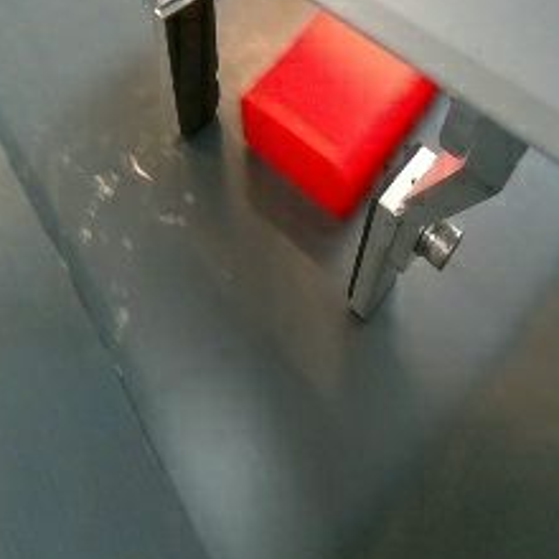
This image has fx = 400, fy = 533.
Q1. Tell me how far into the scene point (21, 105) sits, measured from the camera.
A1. Maybe 17.8 centimeters.

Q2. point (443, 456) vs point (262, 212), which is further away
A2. Looks like point (262, 212).

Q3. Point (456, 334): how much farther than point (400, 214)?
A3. I'd say 2.2 centimeters.

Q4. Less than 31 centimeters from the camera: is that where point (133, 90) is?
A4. Yes

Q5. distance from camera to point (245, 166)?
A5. It's 15.9 centimeters away.

